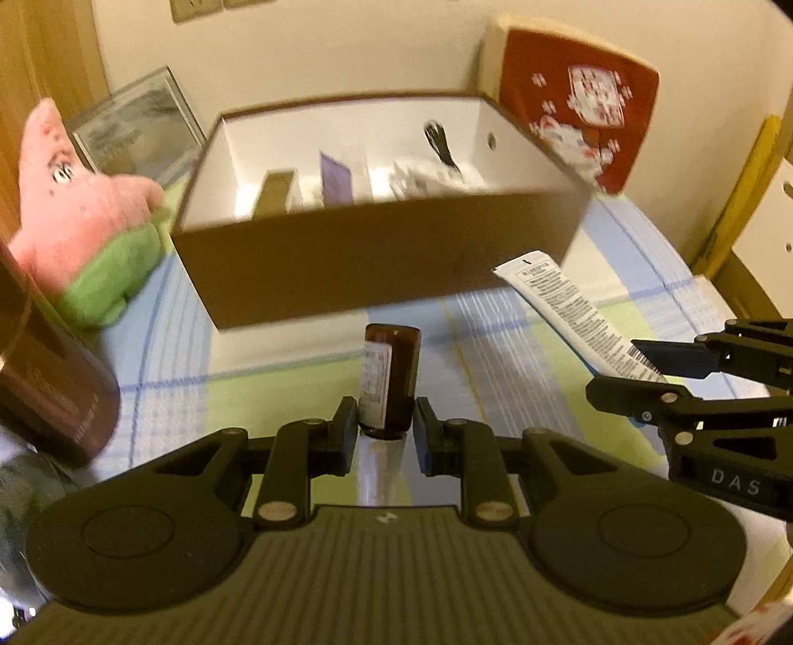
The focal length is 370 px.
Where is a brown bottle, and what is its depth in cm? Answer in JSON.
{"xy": [392, 346], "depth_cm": 15.2}
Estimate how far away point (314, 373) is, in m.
0.294
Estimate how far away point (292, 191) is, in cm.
35.2
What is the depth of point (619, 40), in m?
0.496
